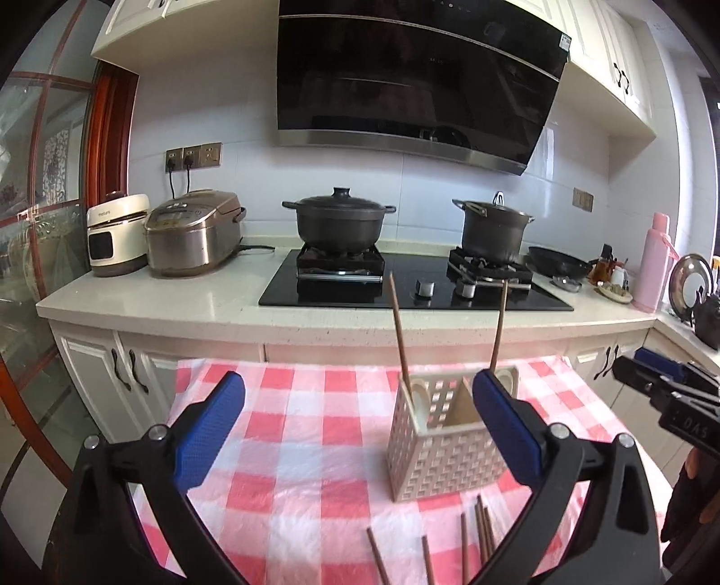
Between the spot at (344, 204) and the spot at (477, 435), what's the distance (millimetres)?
552
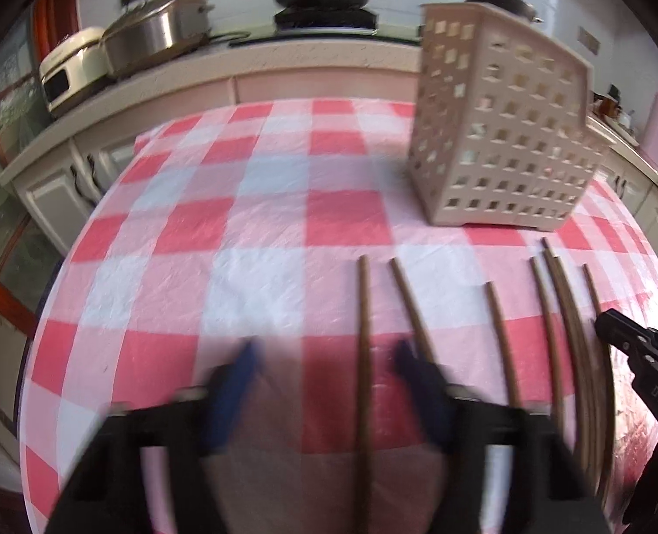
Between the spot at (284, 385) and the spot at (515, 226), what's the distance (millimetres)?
205
